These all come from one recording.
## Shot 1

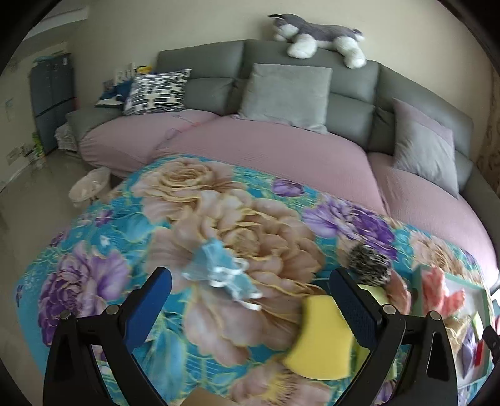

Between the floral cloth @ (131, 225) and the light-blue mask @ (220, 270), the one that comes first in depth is the light-blue mask.
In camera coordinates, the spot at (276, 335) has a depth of 0.19 m.
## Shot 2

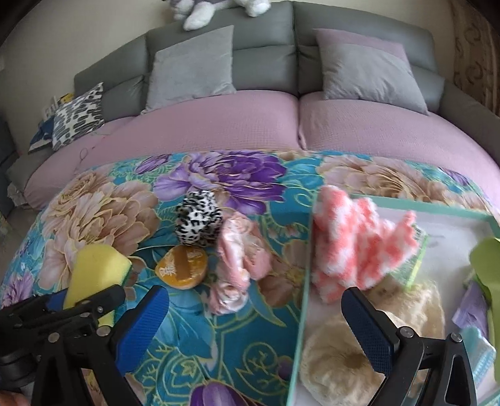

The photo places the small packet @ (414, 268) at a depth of 0.11 m.
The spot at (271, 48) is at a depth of 0.73 m.
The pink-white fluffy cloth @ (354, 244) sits 0.13 m from the camera.
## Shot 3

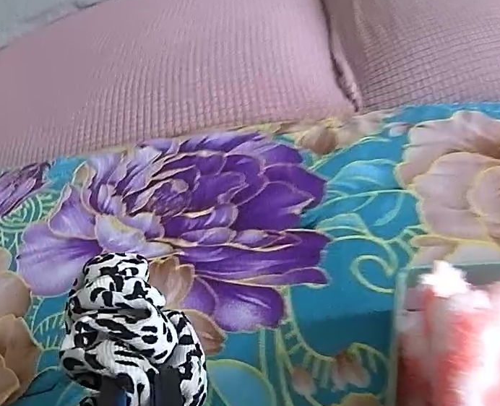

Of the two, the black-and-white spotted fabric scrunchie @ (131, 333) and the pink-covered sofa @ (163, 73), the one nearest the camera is the black-and-white spotted fabric scrunchie.
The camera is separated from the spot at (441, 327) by 0.12 m.
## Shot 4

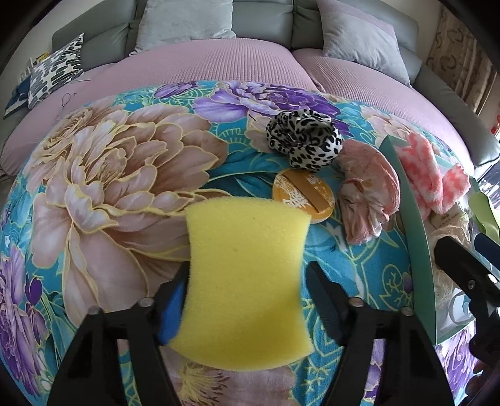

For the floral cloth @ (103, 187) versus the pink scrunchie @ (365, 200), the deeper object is the floral cloth.
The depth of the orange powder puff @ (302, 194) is 0.14 m.
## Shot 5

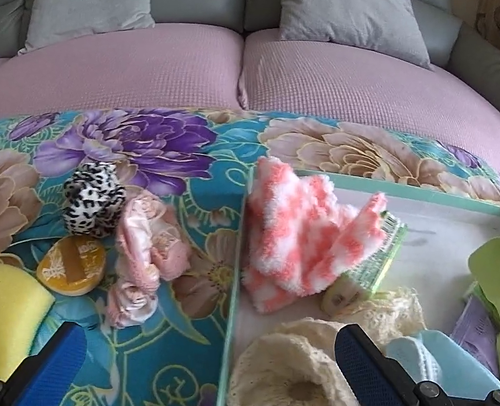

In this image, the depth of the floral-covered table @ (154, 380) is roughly 0.14 m.
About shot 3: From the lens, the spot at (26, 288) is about 0.25 m away.
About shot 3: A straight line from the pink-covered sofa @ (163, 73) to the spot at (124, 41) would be 0.12 m long.
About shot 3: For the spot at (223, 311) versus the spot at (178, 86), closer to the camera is the spot at (223, 311).
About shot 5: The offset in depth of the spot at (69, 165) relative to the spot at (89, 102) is -0.11 m.
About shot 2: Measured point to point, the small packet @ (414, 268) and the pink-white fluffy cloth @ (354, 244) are 0.05 m apart.
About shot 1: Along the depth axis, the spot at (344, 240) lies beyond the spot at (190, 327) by 0.11 m.
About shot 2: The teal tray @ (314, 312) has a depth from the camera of 0.15 m.
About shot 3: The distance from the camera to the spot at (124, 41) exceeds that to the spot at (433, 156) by 0.24 m.
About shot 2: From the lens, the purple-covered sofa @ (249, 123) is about 0.47 m away.
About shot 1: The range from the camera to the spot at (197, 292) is 0.23 m.
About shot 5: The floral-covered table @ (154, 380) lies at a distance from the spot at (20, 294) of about 0.10 m.
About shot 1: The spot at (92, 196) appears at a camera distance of 0.66 m.
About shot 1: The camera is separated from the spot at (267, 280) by 0.24 m.
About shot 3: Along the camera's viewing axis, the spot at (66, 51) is 0.53 m out.
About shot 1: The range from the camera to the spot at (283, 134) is 0.64 m.
